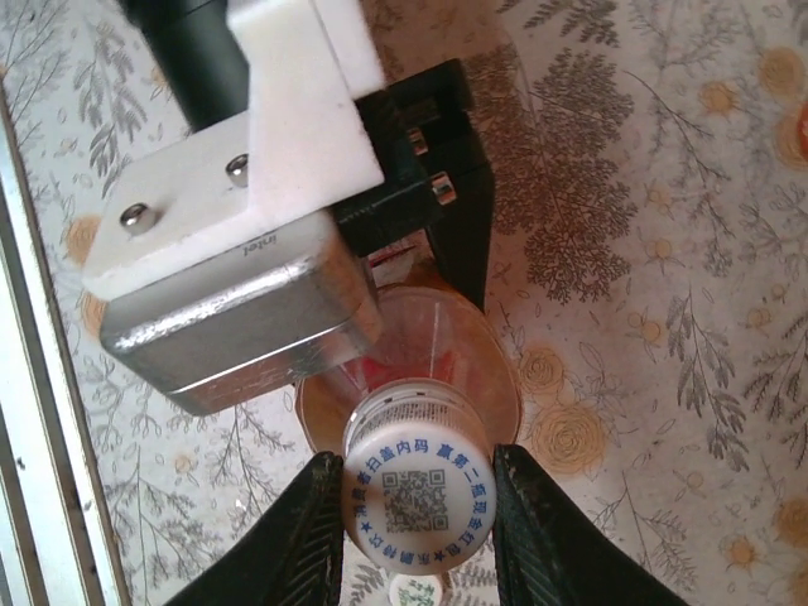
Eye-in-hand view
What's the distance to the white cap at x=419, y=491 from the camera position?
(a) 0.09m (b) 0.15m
a
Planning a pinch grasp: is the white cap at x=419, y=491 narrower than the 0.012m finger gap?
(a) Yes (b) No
b
